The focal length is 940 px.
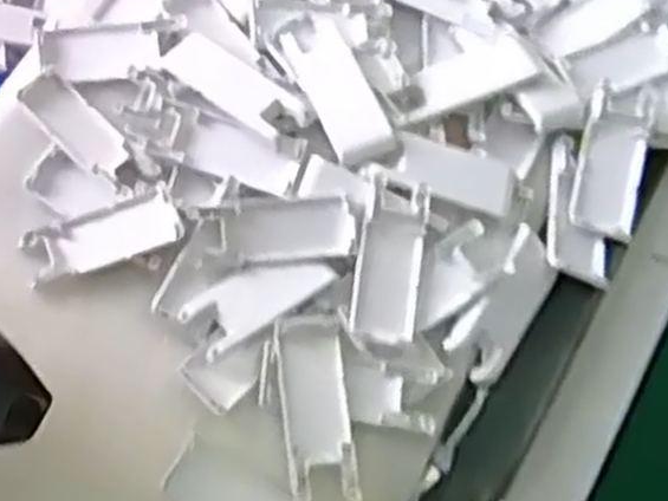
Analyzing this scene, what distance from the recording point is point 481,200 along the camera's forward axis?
0.65m

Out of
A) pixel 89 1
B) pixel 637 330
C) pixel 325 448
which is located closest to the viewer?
pixel 325 448

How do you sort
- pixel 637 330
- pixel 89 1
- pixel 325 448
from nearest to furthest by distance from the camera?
pixel 325 448 → pixel 89 1 → pixel 637 330

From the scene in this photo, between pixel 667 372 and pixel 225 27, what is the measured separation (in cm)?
47.6

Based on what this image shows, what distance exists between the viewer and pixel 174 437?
1.829 feet

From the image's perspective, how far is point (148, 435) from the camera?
0.56 metres

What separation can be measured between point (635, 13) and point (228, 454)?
430 mm

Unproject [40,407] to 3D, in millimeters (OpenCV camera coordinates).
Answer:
(-87, 48, 274)

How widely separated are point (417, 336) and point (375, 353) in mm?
31

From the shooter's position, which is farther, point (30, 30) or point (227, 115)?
point (30, 30)

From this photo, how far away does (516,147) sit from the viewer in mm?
691

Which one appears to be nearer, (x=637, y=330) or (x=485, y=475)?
(x=485, y=475)

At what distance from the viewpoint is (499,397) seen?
0.65 metres

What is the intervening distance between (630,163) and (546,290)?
0.391 ft

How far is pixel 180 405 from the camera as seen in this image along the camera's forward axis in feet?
1.85

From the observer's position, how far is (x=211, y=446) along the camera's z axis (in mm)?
561

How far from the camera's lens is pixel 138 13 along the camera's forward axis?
634mm

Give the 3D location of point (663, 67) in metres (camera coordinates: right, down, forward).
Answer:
(0.218, -0.128, 0.715)

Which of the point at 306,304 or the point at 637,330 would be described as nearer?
the point at 306,304

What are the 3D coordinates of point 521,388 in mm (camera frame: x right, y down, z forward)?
(111, 85, 645)

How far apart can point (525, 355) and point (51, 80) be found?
0.35 meters

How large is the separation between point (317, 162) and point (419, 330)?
122 millimetres

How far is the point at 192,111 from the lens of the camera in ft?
2.01
